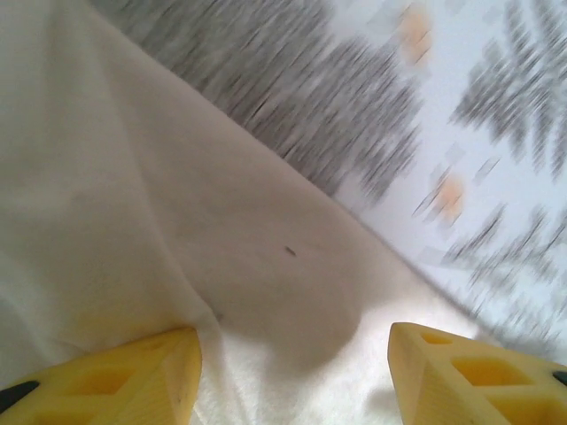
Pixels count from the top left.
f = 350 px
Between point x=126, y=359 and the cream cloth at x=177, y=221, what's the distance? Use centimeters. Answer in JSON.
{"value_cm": 3.5}
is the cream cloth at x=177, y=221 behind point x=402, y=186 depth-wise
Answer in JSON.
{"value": false}
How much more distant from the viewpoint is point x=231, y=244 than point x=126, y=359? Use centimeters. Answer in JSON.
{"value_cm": 2.4}
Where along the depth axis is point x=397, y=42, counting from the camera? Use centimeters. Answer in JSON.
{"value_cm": 11.3}
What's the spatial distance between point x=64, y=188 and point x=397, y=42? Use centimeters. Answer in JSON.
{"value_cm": 10.8}
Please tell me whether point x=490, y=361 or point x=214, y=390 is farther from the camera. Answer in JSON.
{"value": "point x=214, y=390"}
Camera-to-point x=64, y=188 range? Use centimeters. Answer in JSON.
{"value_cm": 8.2}
